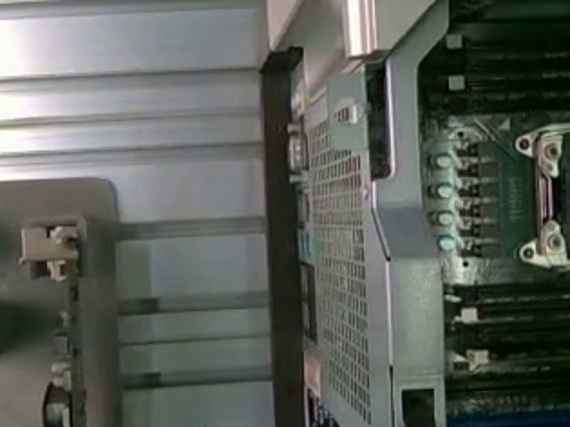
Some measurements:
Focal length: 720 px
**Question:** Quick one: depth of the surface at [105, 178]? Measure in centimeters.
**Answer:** Approximately 36.5 cm

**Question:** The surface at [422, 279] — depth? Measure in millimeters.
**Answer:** Approximately 217 mm

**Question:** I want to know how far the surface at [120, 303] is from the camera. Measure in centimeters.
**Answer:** Approximately 36.9 cm

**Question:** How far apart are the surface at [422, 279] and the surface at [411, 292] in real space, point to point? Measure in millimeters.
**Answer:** Approximately 5 mm

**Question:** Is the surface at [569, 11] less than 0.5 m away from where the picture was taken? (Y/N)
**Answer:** Y

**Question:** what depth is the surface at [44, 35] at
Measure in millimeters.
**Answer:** Approximately 364 mm

